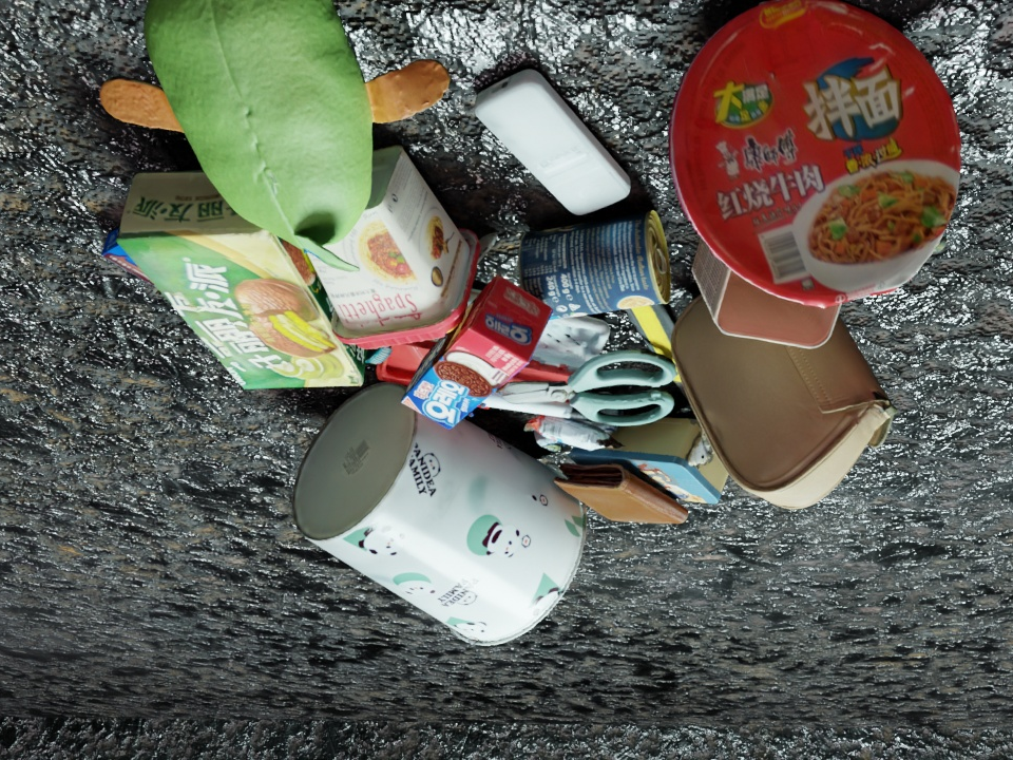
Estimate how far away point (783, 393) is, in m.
0.770
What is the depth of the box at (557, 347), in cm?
93.6
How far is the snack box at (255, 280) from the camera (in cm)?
78.8
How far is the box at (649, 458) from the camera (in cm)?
104.5
